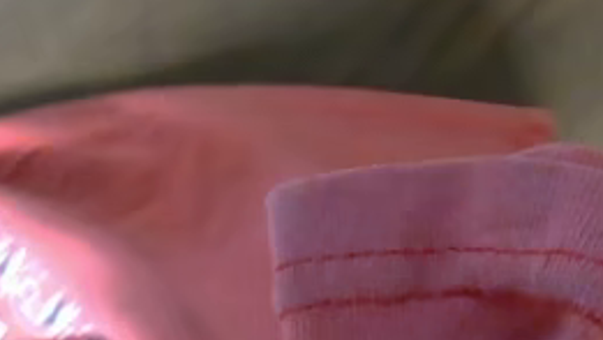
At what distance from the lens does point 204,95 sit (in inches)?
16.30

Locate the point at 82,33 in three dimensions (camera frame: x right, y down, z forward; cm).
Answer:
(-12.5, -7.7, 45.9)

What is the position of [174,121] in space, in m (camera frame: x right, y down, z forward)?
(-0.065, -0.024, 0.408)

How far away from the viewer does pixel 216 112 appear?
40.6 cm

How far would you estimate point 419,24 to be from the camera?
0.418 metres

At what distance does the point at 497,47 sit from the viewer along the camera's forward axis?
408 millimetres

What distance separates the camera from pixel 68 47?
459 mm

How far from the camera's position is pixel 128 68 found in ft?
1.476

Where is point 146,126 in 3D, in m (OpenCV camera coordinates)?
(-0.080, -0.022, 0.411)

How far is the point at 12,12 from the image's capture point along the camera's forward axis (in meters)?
0.470

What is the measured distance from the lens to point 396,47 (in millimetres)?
419

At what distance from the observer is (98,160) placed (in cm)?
41.0
